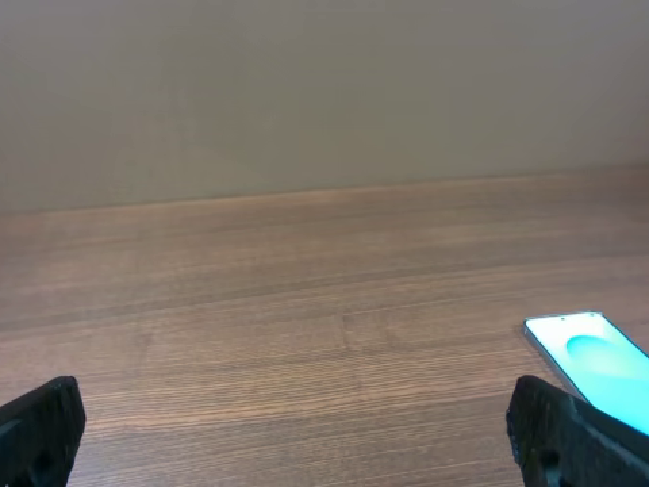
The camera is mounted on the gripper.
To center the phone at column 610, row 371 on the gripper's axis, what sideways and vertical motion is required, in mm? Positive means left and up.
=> [-222, -145]
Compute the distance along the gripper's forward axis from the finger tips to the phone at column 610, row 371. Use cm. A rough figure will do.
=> 17
